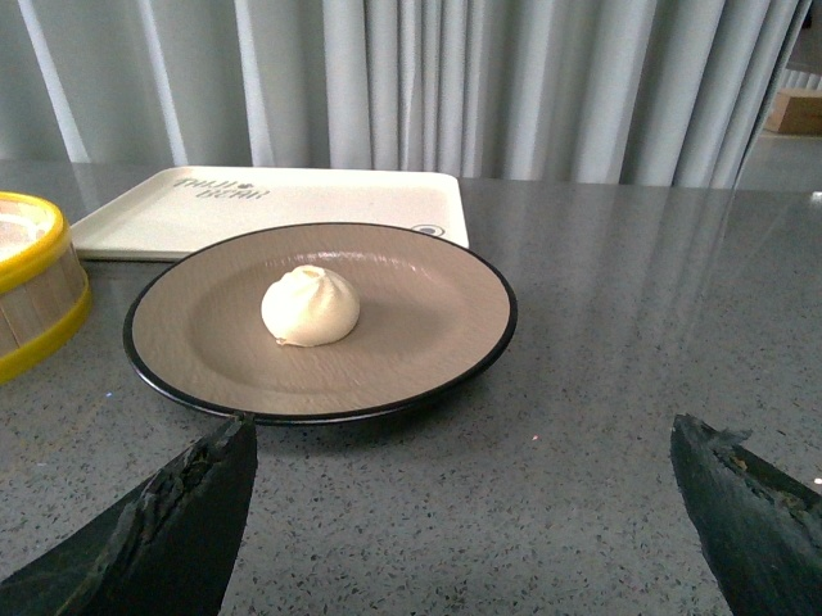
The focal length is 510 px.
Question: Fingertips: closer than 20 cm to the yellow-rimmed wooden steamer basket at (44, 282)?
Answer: no

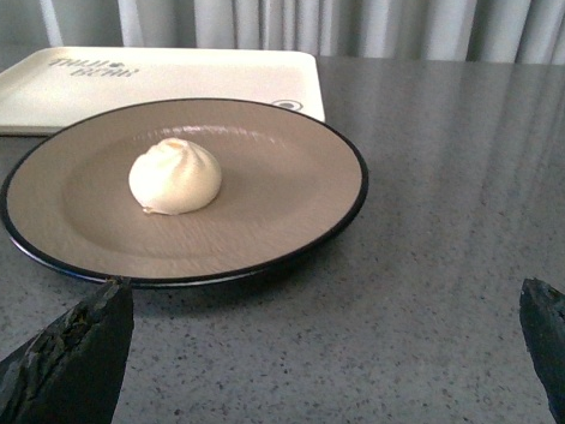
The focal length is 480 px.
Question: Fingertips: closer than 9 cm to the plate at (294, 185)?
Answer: no

